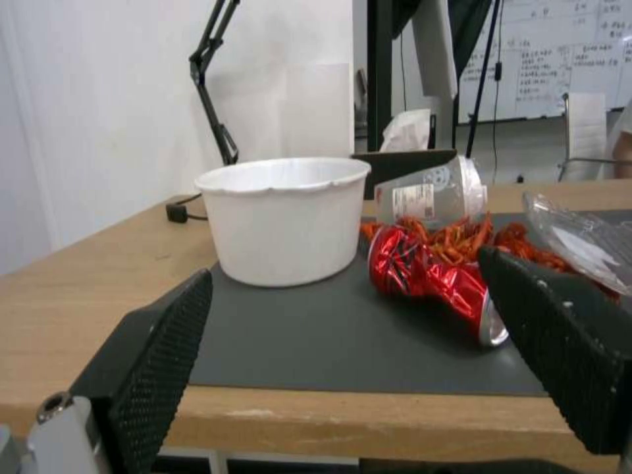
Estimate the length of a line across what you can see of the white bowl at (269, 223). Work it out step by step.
Real span: about 17.7 cm
Edges: (211, 229), (360, 215)
Apparent span = sqrt((360 - 211)^2 + (229 - 215)^2) = 150 px
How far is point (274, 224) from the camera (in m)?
0.333
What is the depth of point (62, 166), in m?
0.901
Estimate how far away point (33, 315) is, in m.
0.349
